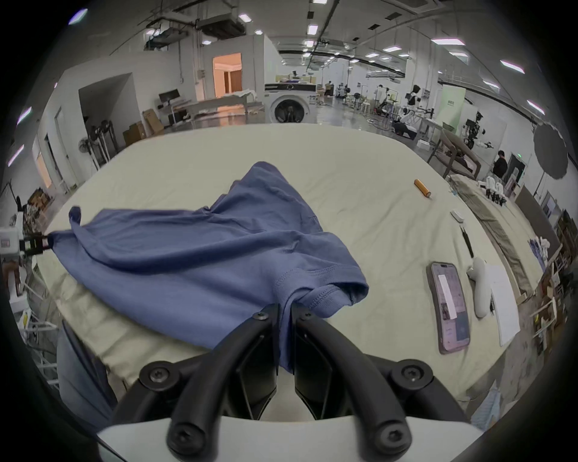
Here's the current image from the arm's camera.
From the lens, point (393, 272) is about twenty-four centimetres away.
Of point (334, 251) and point (243, 204), the more distant from the viewpoint is point (243, 204).
The direct distance between point (393, 272) and point (240, 251) works out to twenty-four centimetres.
Point (153, 322) sits thirteen centimetres from the camera.
The camera sees point (415, 216) at a depth of thirty-four centimetres.
